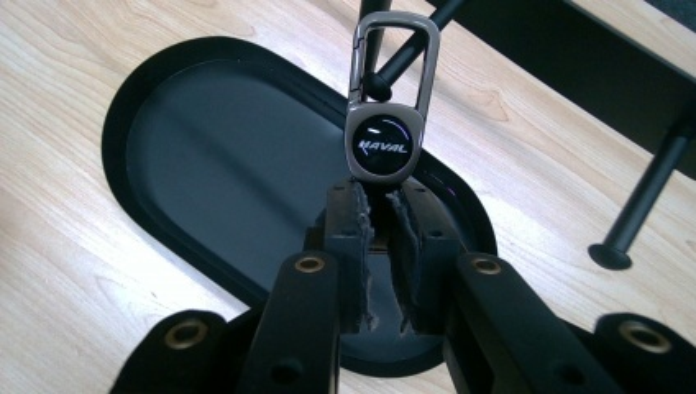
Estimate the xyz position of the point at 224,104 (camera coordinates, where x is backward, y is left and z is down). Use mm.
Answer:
(-279, 96, -72)

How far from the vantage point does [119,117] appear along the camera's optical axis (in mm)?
254

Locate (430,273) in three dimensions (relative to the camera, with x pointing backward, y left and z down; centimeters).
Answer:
(-7.5, -1.8, 1.6)

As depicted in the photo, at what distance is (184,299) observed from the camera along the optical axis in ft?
0.842

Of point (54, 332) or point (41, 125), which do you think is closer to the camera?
point (54, 332)

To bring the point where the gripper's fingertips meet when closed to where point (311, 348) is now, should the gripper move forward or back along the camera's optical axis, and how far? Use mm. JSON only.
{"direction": "back", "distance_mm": 60}

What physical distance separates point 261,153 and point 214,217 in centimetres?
6.0

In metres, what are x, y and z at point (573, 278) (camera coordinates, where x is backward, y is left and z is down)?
(-0.275, -0.176, 0.063)

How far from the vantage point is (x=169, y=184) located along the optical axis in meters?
0.267

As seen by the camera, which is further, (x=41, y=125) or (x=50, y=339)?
(x=41, y=125)

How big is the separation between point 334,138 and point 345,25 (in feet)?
0.330

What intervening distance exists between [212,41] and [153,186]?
0.116 m

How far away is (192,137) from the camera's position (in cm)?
27.4

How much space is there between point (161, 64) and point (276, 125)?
0.302ft

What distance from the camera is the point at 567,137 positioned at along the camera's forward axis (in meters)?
0.294

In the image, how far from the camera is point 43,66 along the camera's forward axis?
0.906 ft

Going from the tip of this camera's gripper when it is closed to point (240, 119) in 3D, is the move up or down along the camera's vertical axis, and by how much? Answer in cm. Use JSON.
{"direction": "up", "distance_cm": 6.7}

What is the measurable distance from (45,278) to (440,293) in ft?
0.975

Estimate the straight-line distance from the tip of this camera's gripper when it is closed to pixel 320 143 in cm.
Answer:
17.5

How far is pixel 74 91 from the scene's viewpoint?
27.5 centimetres

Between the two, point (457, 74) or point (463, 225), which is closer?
point (463, 225)

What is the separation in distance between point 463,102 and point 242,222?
202 mm

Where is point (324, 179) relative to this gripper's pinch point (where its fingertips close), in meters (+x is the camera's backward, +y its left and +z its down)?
(-0.162, 0.027, -0.020)

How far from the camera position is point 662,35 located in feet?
1.037

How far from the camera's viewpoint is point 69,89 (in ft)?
0.901
